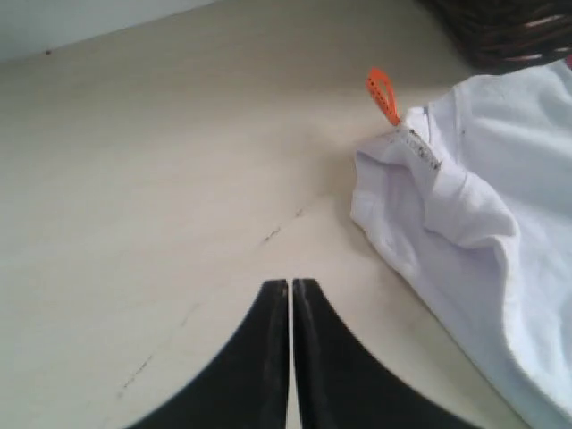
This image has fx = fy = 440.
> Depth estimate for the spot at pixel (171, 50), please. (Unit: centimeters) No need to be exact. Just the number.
49
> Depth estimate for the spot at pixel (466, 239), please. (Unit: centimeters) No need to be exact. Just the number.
25
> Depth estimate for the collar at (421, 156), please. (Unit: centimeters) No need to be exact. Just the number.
27
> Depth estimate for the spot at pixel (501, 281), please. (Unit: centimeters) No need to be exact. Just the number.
22
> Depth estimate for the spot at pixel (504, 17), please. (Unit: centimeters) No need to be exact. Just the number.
33
